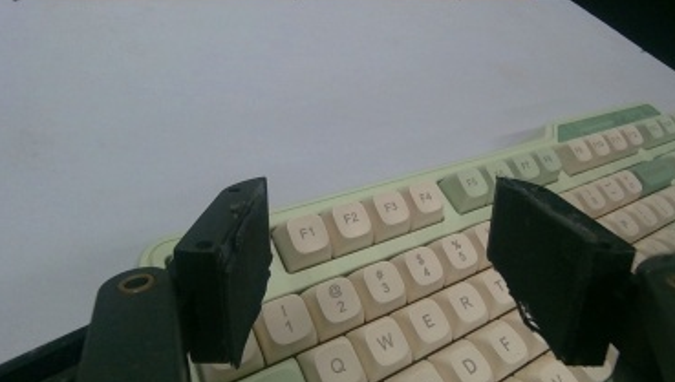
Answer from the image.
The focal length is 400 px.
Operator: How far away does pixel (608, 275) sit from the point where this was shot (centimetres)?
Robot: It's roughly 7 centimetres from the lens.
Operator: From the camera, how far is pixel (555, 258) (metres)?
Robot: 0.08 metres from the camera.
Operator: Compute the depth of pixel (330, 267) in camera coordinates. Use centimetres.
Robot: About 14 centimetres.
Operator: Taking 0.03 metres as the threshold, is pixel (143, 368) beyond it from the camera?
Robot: Yes
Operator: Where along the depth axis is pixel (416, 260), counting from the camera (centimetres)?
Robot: 15 centimetres or so.
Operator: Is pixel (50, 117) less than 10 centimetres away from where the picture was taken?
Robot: No
